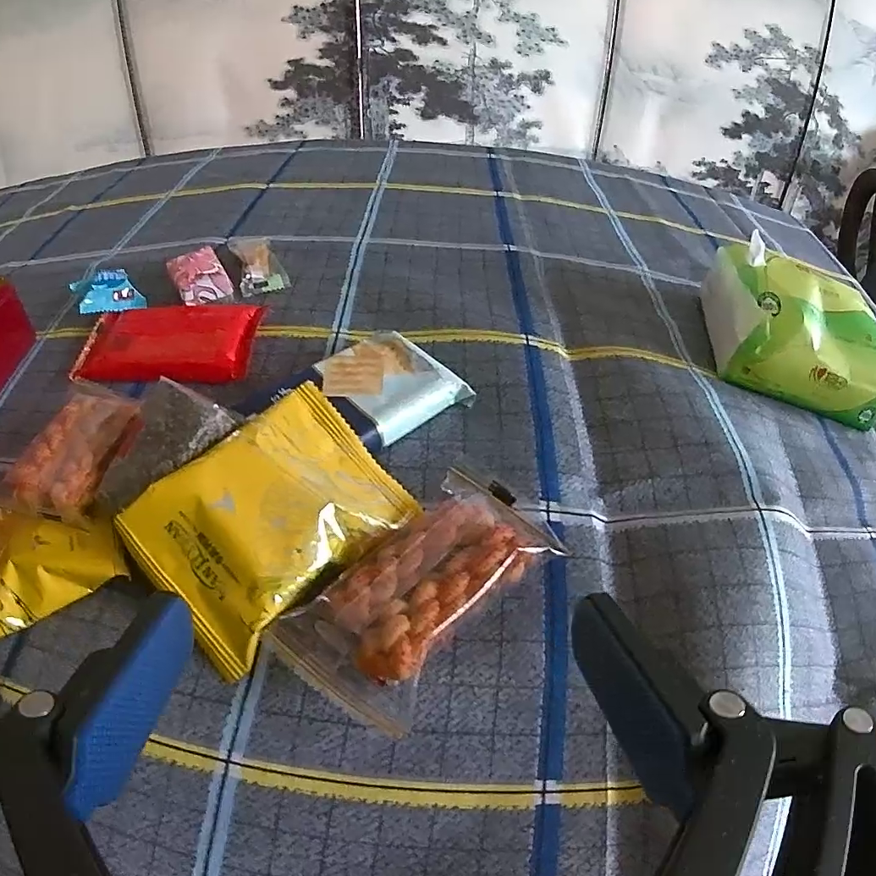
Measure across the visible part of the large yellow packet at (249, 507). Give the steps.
Real size ≈ 6.0 cm
Edges: (203, 454), (313, 582)
Size in pixels = √((313 − 203)² + (582 − 454)²) = 169 px
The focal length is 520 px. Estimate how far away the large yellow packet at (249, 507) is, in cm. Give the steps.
Distance from the camera = focal length × real size ÷ size in pixels = 520 × 6.0 ÷ 169 = 18.5 cm
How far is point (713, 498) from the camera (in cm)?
19.5
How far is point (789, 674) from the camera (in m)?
0.140
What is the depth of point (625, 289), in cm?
31.6
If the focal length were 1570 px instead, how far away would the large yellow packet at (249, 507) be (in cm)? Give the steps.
Distance from the camera = focal length × real size ÷ size in pixels = 1570 × 6.0 ÷ 169 = 55.7 cm
